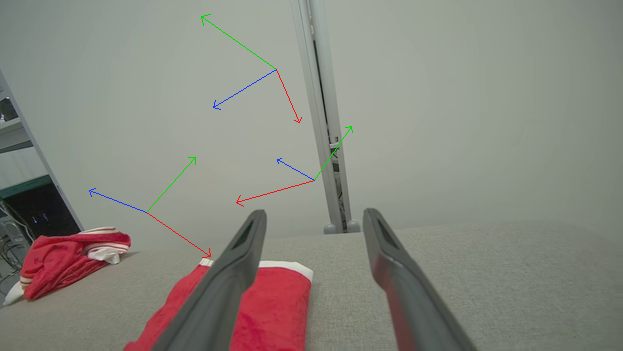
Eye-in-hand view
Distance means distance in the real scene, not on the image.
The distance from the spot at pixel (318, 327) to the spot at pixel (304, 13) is 61.1 centimeters.
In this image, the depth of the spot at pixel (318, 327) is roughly 25.0 centimeters.
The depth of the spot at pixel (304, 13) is 55.1 centimeters.
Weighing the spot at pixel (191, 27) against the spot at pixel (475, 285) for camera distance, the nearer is the spot at pixel (475, 285).
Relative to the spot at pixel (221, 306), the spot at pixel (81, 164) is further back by 70.8 centimeters.
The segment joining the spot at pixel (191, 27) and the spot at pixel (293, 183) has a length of 47.5 centimeters.
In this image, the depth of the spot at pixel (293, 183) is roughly 68.8 centimeters.
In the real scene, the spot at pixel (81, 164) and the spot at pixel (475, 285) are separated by 108.6 centimeters, point to point.
